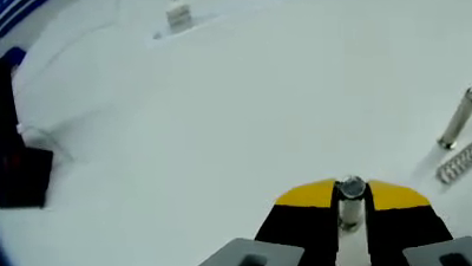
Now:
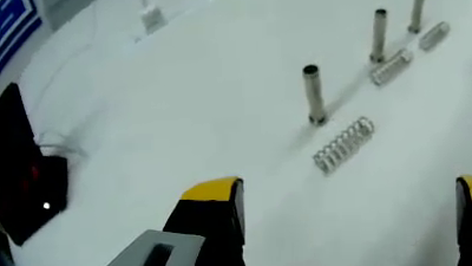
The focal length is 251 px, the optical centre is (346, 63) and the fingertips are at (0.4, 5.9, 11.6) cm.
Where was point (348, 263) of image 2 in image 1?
out of view
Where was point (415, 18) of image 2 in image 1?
out of view
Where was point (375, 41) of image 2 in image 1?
[451, 126]
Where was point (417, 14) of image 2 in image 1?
out of view
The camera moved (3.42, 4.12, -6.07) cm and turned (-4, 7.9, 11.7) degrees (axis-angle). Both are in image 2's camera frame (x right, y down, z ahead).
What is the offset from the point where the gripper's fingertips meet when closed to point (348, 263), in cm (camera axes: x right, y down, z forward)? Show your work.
In image 1: out of view, so can't triangulate
Depth by eye ≈ 12.2 cm
Right of the camera ≈ 0.2 cm
Down from the camera ≈ 12.6 cm
Offset = (right, down, depth) - fingertips = (0.2, 12.6, 12.2) - (0.4, 5.9, 11.6) = (-0.2, 6.7, 0.6) cm
Is that point where the fingertips would close? no
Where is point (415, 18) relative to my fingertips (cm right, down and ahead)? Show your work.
In image 1: out of view, so can't triangulate
Depth by eye ≈ 28.8 cm
Right of the camera ≈ 8.3 cm
Down from the camera ≈ -5.4 cm
Offset = (right, down, depth) - fingertips = (8.3, -5.4, 28.8) - (0.4, 5.9, 11.6) = (7.9, -11.3, 17.2) cm
Is that point where the fingertips would close? no
